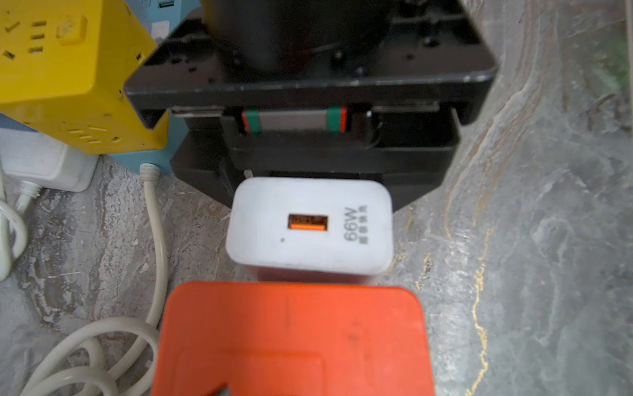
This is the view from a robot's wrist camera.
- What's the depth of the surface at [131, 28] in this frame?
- 13.7 cm
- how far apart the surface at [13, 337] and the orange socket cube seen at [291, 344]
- 24.1 cm
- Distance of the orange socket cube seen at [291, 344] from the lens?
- 5.7 cm
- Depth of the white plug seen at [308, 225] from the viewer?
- 7.8 cm
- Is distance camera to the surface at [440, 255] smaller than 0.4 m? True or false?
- true
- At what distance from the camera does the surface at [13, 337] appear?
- 16.5 cm
